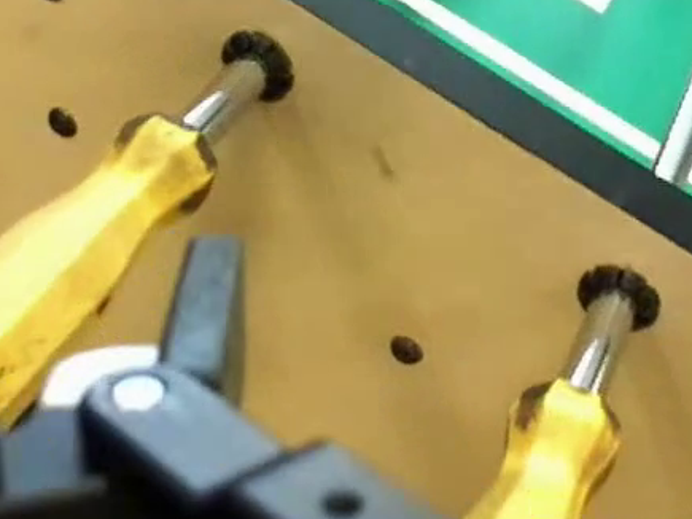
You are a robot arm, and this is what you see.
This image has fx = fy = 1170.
Operator: Could you estimate how far point <277, 148> is from the camera? Use mm.
Robot: The range from the camera to point <277, 148> is 438 millimetres.
Operator: Could you estimate how far point <261, 187> is from the camera? Use mm.
Robot: The range from the camera to point <261, 187> is 454 millimetres.
Operator: Could you estimate how far point <358, 400> is from the camera? Use mm.
Robot: The range from the camera to point <358, 400> is 511 millimetres.
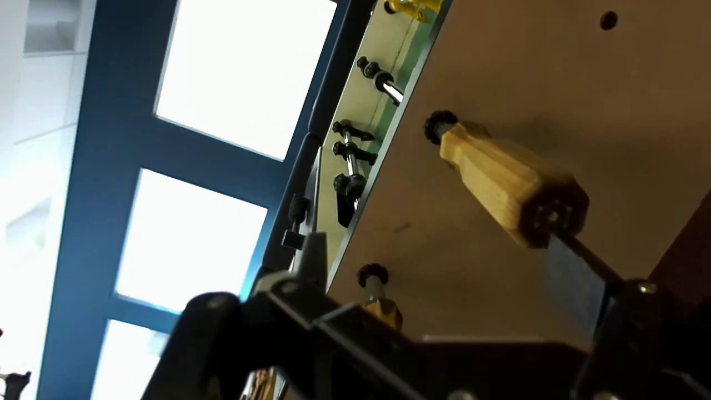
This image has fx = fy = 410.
Operator: Could you estimate how far point <472, 78> is from the camera? Use mm.
Robot: The range from the camera to point <472, 78> is 324 millimetres.
Operator: Could you estimate how far point <376, 123> is from the camera? Use mm.
Robot: The range from the camera to point <376, 123> is 1121 millimetres.
Operator: Could you estimate how far point <579, 110> is from the camera? Use mm.
Robot: The range from the camera to point <579, 110> is 335 millimetres.
